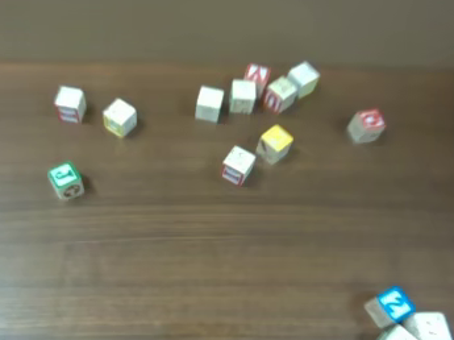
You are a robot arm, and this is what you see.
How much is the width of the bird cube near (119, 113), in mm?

41 millimeters

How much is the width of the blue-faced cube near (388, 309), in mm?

39 millimeters

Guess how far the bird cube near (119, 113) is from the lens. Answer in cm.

52.9 centimeters

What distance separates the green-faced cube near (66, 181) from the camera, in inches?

19.0 inches

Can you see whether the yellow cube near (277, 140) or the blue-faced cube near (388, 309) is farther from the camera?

The yellow cube

